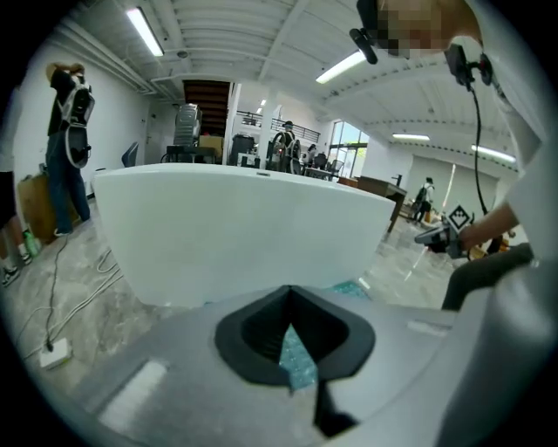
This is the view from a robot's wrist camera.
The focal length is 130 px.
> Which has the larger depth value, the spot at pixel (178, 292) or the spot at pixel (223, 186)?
spot at pixel (178, 292)
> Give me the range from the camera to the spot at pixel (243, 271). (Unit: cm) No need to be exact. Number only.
52
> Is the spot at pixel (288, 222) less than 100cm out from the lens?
yes
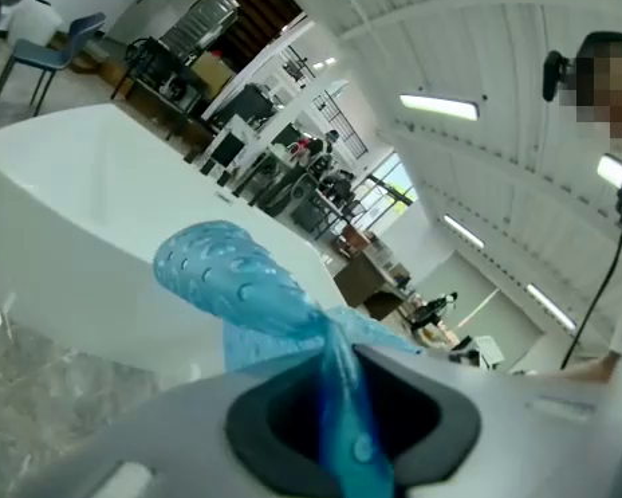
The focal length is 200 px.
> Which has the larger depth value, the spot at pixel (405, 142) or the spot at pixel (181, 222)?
spot at pixel (405, 142)
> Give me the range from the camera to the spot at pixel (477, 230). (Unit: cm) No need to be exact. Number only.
384
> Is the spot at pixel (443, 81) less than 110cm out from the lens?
no
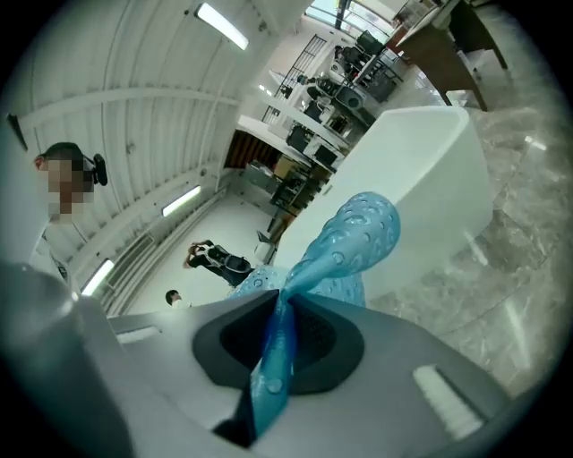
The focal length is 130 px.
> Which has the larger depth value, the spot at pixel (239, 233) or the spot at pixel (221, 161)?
spot at pixel (239, 233)
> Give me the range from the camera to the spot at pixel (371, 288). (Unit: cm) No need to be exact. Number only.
69
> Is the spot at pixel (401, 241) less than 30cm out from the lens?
no
